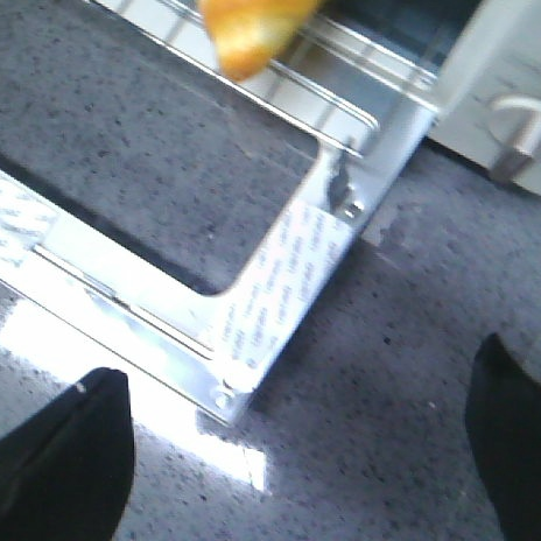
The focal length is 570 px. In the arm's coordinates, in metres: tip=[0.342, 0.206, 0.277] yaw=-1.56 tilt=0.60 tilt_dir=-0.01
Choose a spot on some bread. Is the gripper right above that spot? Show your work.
Bread: pixel (251, 16)
Spot straight below the gripper: (294, 396)
Gap right in the picture ~ -0.013 m
Gap up in the picture ~ 0.126 m
Picture right, in the arm's axes = (cos(yaw), sin(yaw)) = (cos(-1.56), sin(-1.56)) = (0.011, -1.000)
Picture up, in the arm's axes = (-sin(yaw), cos(yaw)) = (1.000, 0.011)
Move = gap right * picture right + gap up * picture up = -0.013 * (0.011, -1.000) + 0.126 * (1.000, 0.011) = (0.126, 0.014) m
New position = tip + move = (0.342, 0.206) + (0.126, 0.014) = (0.468, 0.220) m
Length of the move = sqrt(0.126**2 + 0.014**2) = 0.127 m
Lined up (within 0.02 m)? 0.127 >= 0.02, so no
